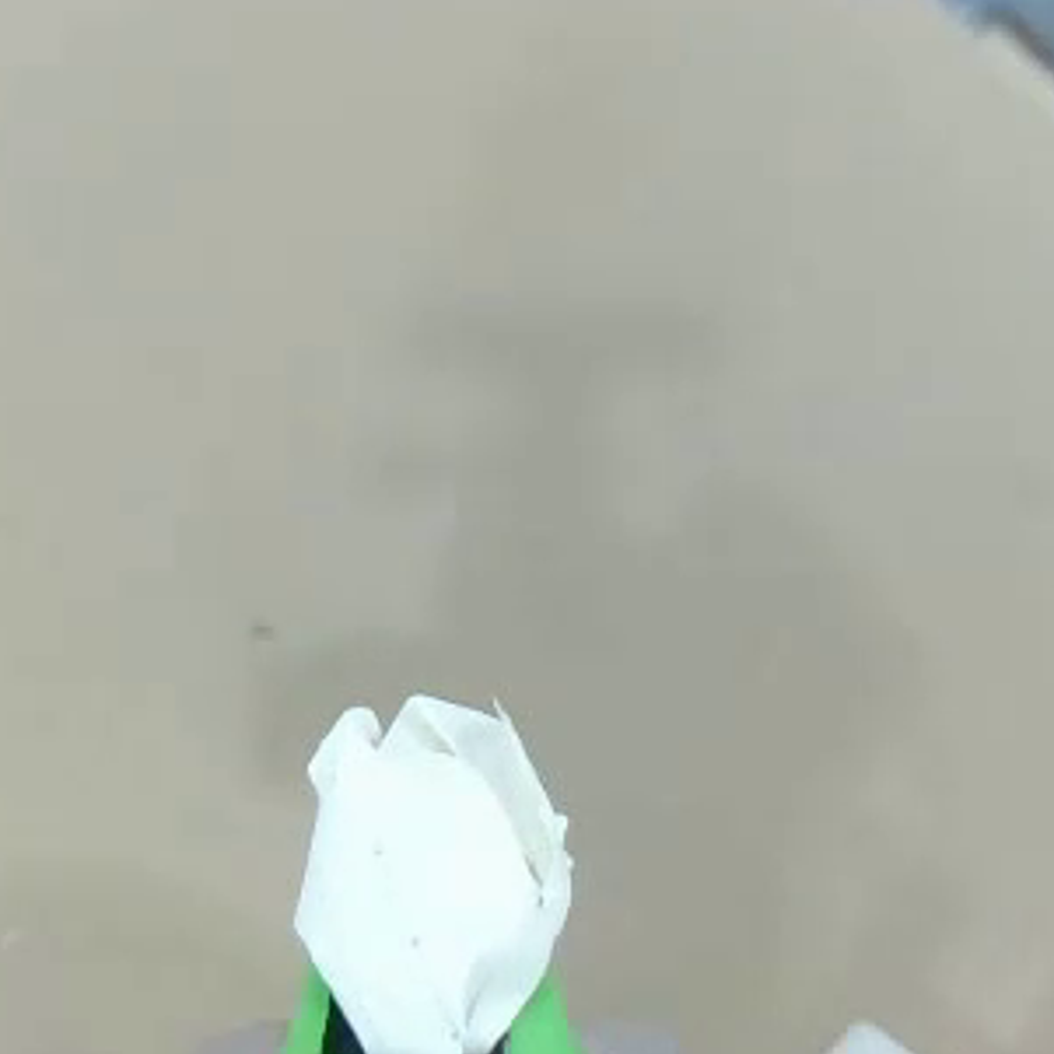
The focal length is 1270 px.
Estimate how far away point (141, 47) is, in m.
0.319
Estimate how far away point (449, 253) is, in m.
0.323
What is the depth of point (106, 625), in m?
0.330
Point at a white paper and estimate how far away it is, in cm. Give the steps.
Position in the image: (435, 894)
Edge pixels: (306, 948), (544, 970)
Size in pixels = √((544 − 306)² + (970 − 948)²) = 239 px
Actual size ≈ 2.4 cm
Depth = focal length × actual size ÷ size in pixels = 1270 × 2.4 ÷ 239 = 12.8 cm
